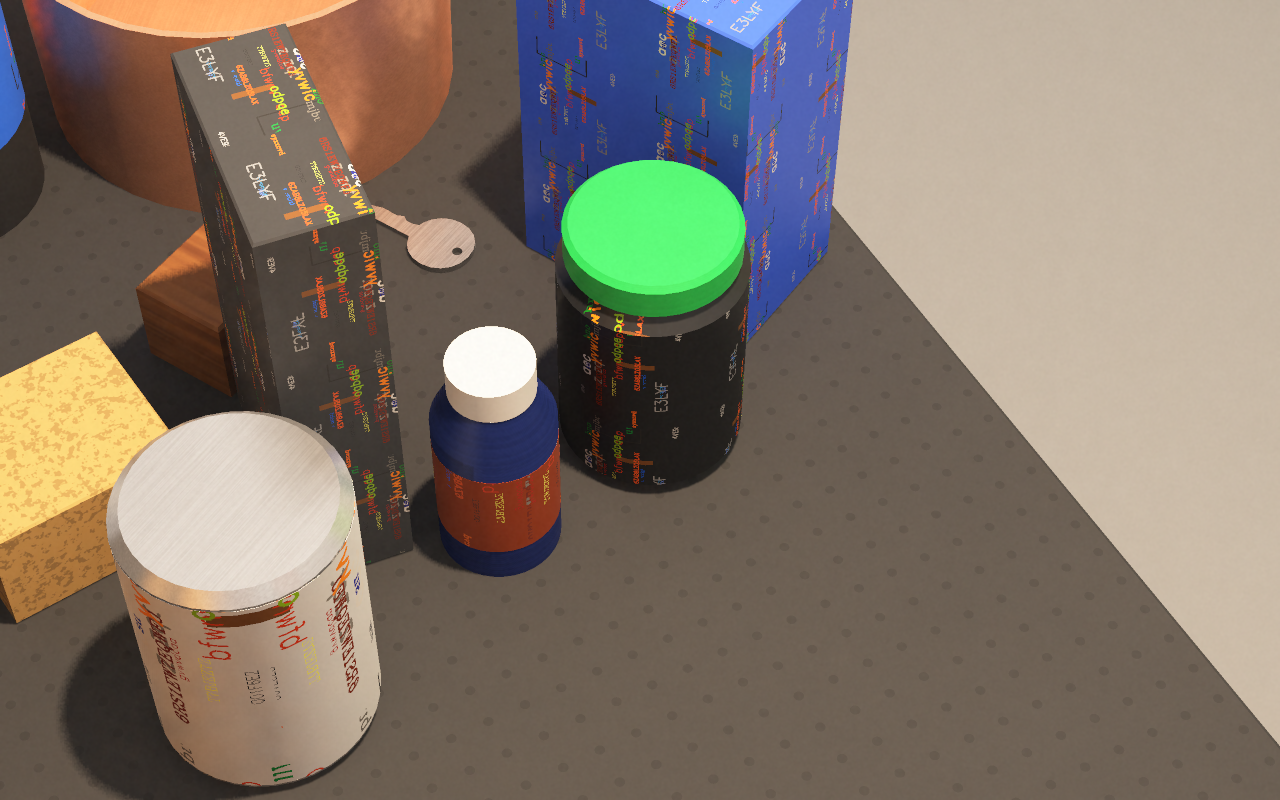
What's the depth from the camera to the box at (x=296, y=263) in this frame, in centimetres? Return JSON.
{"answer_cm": 69.8}
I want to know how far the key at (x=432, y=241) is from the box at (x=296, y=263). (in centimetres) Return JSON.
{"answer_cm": 22.1}
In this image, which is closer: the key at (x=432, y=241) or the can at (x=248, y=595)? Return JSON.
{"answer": "can"}
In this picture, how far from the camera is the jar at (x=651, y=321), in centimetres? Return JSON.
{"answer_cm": 77.6}
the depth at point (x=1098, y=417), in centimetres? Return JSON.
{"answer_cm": 176.8}
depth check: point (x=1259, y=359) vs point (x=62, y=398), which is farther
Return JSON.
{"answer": "point (x=1259, y=359)"}
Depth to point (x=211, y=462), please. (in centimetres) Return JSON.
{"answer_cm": 71.4}
